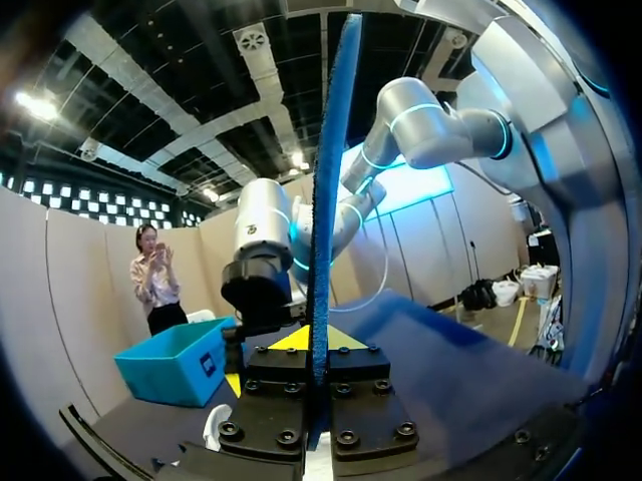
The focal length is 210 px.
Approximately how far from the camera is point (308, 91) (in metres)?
4.007

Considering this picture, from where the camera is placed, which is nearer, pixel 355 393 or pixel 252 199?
pixel 355 393

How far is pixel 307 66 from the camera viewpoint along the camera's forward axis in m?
3.238

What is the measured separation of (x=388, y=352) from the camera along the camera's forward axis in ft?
1.434

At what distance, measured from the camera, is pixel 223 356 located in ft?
1.704

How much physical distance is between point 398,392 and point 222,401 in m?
0.384

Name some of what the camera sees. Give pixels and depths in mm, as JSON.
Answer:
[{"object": "insole", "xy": [323, 200], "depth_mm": 69}]

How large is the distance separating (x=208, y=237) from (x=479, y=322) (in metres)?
3.300

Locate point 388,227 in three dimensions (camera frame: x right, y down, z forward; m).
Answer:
(0.726, -0.183, 2.128)

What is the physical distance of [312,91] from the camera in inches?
158.89

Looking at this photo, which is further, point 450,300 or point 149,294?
point 450,300

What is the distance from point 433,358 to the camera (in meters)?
0.342

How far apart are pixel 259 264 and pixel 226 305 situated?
2670mm

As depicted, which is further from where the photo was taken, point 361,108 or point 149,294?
point 361,108

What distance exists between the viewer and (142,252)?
1.209 metres

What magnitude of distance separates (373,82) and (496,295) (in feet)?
16.654

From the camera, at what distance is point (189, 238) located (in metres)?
2.495

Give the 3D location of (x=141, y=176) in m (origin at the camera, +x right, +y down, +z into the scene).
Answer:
(-5.235, -2.032, 4.396)
